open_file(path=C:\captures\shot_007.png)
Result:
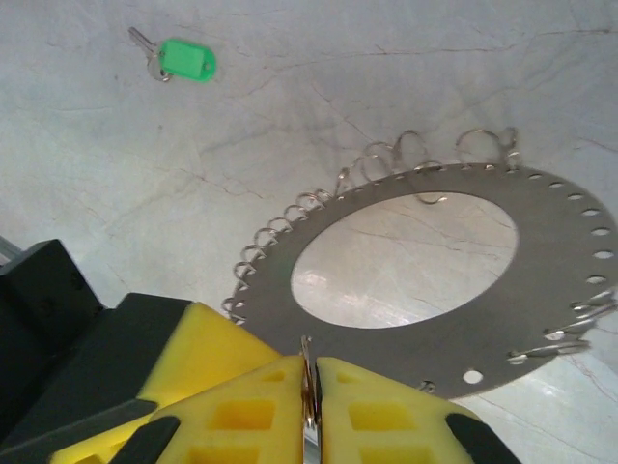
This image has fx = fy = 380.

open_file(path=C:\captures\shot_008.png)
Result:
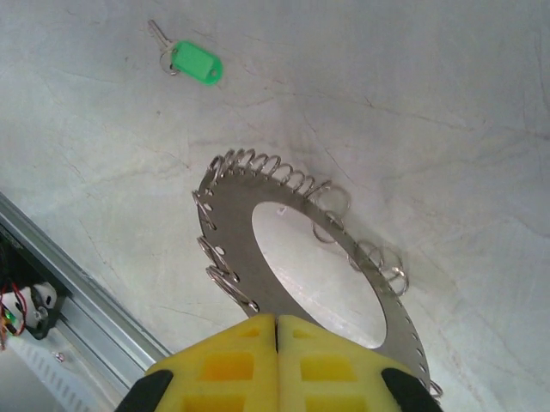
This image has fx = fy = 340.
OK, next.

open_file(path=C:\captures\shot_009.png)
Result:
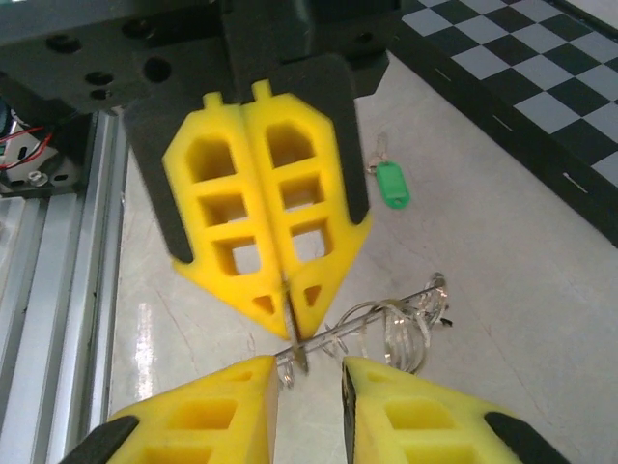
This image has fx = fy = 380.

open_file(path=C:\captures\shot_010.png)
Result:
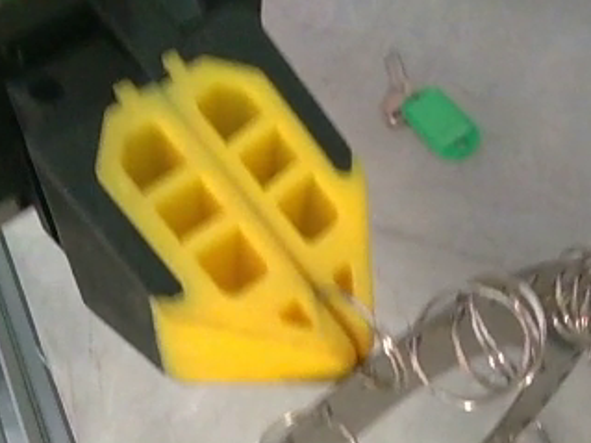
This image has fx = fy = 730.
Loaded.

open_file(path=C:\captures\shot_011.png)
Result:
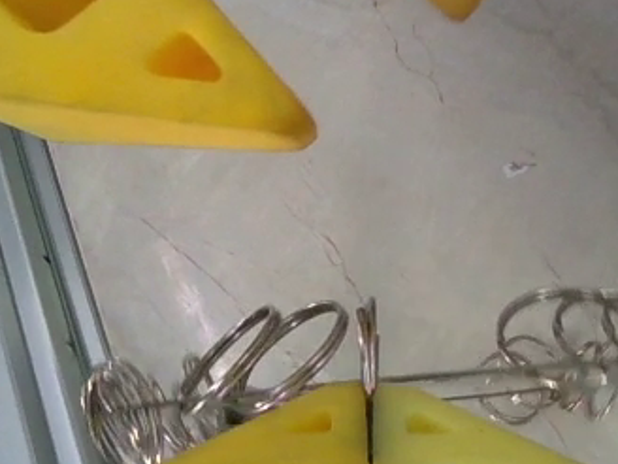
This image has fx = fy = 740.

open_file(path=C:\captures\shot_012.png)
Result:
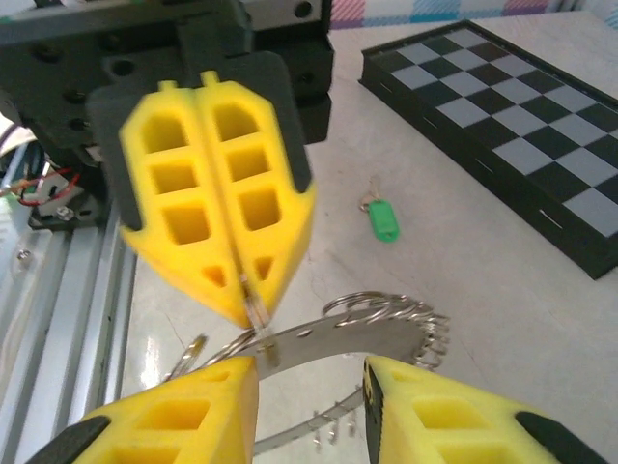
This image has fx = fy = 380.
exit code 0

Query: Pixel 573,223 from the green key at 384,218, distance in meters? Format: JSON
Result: {"answer_m": 0.155}
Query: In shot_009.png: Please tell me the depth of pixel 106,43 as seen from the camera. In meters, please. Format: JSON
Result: {"answer_m": 0.082}
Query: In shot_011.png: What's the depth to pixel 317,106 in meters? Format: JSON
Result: {"answer_m": 0.286}
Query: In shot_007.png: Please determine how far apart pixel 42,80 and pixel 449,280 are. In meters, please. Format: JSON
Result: {"answer_m": 0.380}
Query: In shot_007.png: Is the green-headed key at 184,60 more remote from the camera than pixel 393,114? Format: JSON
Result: {"answer": true}
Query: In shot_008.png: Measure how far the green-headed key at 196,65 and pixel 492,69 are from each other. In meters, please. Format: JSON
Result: {"answer_m": 0.199}
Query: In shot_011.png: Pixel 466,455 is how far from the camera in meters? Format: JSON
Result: {"answer_m": 0.074}
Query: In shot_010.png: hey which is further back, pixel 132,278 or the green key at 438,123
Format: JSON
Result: {"answer": "green key at 438,123"}
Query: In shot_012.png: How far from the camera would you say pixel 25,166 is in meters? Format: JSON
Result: {"answer_m": 0.409}
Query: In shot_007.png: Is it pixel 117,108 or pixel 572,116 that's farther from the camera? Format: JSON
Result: {"answer": "pixel 117,108"}
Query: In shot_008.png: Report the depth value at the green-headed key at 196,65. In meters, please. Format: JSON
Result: {"answer_m": 0.259}
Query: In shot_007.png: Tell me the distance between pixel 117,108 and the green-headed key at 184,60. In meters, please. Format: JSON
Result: {"answer_m": 0.084}
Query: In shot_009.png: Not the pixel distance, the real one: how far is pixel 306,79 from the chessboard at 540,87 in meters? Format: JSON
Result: {"answer_m": 0.343}
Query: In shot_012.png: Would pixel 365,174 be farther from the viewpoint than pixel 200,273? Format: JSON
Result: {"answer": true}
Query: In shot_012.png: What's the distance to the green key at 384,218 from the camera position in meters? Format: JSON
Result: {"answer_m": 0.353}
